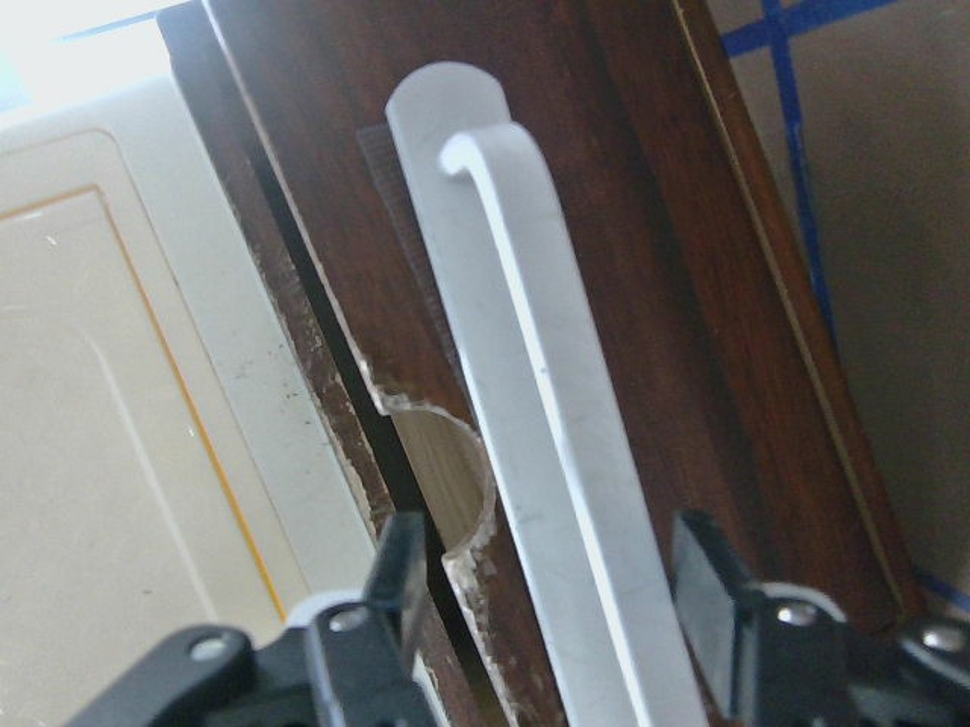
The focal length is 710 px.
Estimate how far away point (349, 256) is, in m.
0.18
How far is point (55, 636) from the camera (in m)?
0.25
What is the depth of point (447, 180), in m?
0.16
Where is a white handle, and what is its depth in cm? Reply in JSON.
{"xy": [476, 173], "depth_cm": 14.9}
